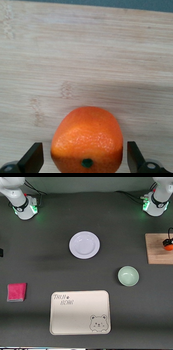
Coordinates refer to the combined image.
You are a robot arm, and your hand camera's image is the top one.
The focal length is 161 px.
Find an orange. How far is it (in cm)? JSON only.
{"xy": [86, 144], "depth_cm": 12.5}
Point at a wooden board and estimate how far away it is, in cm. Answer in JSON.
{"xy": [94, 58], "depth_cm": 15.8}
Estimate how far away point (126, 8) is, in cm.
15.5
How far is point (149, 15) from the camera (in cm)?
14.5
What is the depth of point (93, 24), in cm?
15.0
